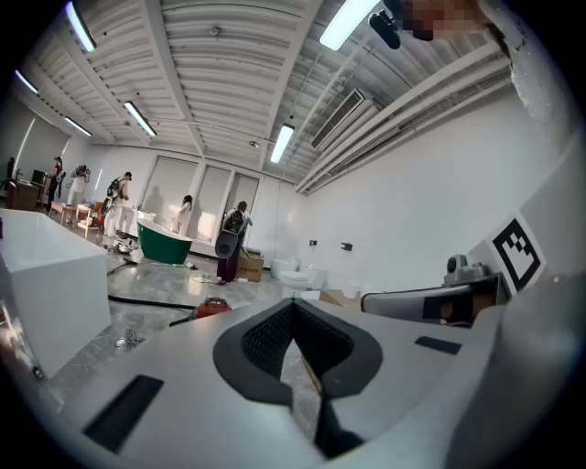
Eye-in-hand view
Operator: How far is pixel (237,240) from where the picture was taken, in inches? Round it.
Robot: Approximately 86 in
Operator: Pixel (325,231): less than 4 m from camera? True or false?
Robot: True
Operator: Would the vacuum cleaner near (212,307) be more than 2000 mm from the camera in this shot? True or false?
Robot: False
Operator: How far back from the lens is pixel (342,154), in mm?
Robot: Approximately 2184 mm
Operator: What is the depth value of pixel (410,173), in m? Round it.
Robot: Approximately 1.26 m
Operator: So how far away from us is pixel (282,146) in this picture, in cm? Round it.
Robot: Approximately 224 cm
